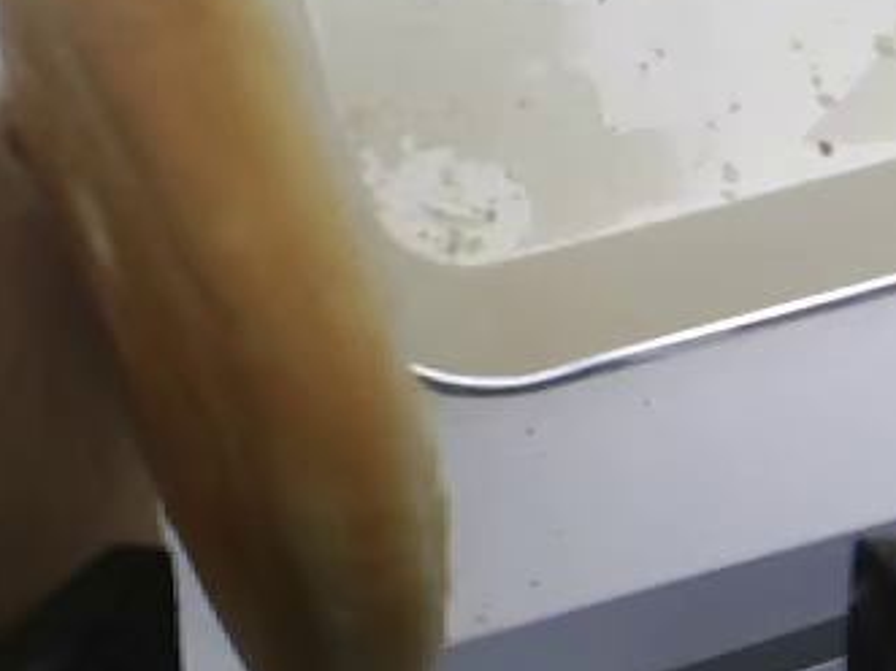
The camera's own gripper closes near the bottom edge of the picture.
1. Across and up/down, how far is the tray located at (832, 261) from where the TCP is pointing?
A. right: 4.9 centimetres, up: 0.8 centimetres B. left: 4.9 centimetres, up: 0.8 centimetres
A
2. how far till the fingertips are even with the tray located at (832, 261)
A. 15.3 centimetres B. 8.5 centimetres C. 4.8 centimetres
B
